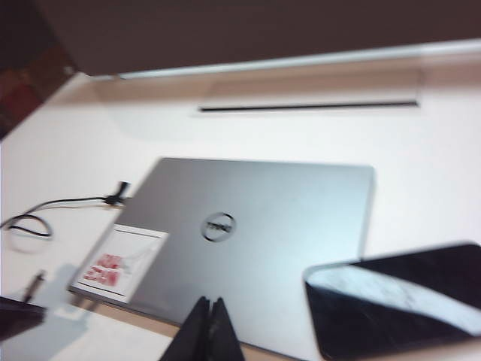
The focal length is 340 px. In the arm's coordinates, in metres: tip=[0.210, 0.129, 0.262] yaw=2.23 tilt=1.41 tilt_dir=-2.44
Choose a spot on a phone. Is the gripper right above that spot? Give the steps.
Phone: pixel (397, 305)
Spot straight below the gripper: below the image
Offset right in the image ≈ 0.085 m
Offset up in the image ≈ 0.107 m
Image right, in the arm's axes = (cos(yaw), sin(yaw)) = (cos(2.23), sin(2.23)) = (-0.612, 0.790)
Image up, in the arm's axes = (-sin(yaw), cos(yaw)) = (-0.790, -0.612)
Move = offset right × image right + offset up × image up = 0.085 × (-0.612, 0.790) + 0.107 × (-0.790, -0.612) = (-0.137, 0.002) m
New position = tip + move = (0.210, 0.129) + (-0.137, 0.002) = (0.073, 0.131) m
Distance to move = √((-0.137)² + 0.002²) = 0.137 m
Lined up (within 0.02 m)? 0.137 ≥ 0.02, so no
